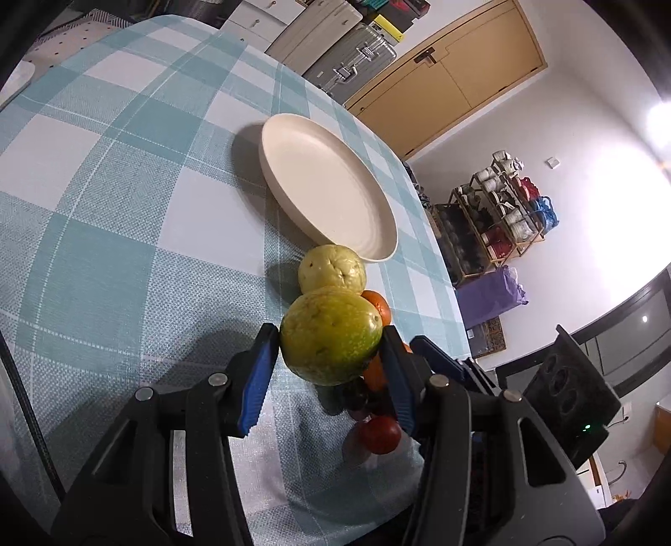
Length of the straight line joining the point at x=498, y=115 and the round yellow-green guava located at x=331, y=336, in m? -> 2.866 m.
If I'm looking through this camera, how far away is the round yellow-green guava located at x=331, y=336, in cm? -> 9.9 cm.
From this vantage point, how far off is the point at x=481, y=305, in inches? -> 55.1 in.
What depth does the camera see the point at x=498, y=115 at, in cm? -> 185.3 cm.
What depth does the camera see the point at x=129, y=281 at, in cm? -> 10.5 cm.
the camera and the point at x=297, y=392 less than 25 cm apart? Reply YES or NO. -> YES.
